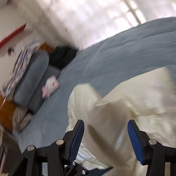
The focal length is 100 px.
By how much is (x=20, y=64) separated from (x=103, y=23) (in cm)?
99.8

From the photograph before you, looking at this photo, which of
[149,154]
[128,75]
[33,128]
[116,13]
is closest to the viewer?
[149,154]

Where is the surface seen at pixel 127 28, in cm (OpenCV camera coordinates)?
(42.2, -69.4, 99.9)

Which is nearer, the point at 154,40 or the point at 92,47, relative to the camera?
the point at 154,40

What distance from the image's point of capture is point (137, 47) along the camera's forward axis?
570 millimetres

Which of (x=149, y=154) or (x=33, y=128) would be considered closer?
(x=149, y=154)

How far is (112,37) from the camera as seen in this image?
1041 millimetres

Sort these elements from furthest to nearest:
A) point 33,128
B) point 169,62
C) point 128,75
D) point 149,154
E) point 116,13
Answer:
point 116,13, point 33,128, point 128,75, point 169,62, point 149,154

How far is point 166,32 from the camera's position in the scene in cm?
47.7

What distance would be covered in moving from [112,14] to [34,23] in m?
1.27

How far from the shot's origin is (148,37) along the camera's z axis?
1.884 feet

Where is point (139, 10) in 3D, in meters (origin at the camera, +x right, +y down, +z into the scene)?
(0.476, -0.820, 0.769)

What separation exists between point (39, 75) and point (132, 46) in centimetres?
88.2

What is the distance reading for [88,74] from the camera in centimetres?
74.6

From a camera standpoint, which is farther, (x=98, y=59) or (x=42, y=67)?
(x=42, y=67)

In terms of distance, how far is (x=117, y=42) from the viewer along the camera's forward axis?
2.755 feet

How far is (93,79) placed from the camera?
0.64 meters

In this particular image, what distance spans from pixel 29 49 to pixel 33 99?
495 mm

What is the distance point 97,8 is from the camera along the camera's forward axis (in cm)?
93.9

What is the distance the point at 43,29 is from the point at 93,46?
3.084 ft

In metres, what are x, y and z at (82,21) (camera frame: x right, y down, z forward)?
(-0.104, -0.836, 1.130)

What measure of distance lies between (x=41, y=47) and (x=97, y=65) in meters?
1.33

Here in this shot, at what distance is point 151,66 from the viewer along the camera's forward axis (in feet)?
1.29
